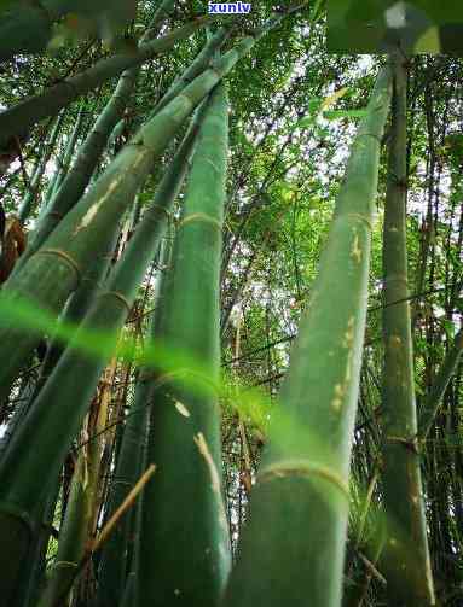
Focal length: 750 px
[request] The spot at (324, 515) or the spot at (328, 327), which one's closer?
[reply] Between the spot at (328, 327) and the spot at (324, 515), the one closer to the camera is the spot at (324, 515).
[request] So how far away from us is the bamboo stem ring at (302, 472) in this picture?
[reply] The depth of the bamboo stem ring at (302, 472) is 89.4 centimeters.
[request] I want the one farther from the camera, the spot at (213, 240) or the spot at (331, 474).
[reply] Checking the spot at (213, 240) against the spot at (331, 474), the farther from the camera turns out to be the spot at (213, 240).
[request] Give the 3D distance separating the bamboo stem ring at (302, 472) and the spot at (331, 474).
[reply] The actual distance between the bamboo stem ring at (302, 472) and the spot at (331, 474) is close to 3.6 centimeters.
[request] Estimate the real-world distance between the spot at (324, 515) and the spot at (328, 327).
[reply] Taking depth into account, the spot at (324, 515) and the spot at (328, 327) are 26.2 centimeters apart.
